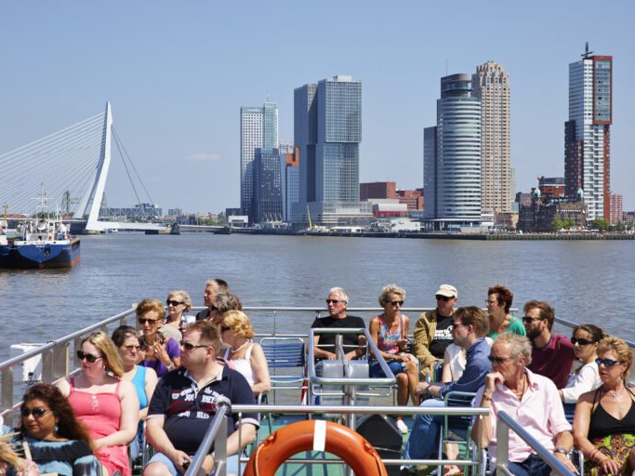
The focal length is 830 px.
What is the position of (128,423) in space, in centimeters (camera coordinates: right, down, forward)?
(-105, 103, 462)

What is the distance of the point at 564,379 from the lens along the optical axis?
20.5 ft

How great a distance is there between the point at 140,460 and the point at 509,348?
9.43 feet

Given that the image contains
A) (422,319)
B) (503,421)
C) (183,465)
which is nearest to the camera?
(503,421)

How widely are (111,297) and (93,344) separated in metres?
31.9

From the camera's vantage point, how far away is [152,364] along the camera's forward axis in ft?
20.1

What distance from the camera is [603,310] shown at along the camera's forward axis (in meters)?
31.2

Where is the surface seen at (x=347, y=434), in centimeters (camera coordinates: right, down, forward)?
(13, 84, 356)

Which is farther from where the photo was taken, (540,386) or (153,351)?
(153,351)

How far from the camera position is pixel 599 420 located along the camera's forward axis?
472 cm

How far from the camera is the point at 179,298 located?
741 cm

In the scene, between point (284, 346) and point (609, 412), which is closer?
point (609, 412)

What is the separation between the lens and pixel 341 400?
5723 mm

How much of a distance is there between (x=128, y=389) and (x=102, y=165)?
77.0 metres

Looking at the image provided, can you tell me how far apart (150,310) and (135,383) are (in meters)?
0.94

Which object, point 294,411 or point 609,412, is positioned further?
point 609,412

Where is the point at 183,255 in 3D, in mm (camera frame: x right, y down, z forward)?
(-12790, 1647, 79430)

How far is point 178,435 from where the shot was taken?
4.46 meters

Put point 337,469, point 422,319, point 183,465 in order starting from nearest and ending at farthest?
1. point 183,465
2. point 337,469
3. point 422,319

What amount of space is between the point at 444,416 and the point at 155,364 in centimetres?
229

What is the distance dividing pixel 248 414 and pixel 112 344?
0.87 meters

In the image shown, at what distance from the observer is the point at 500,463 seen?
12.4 feet

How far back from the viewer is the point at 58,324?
26.2 meters
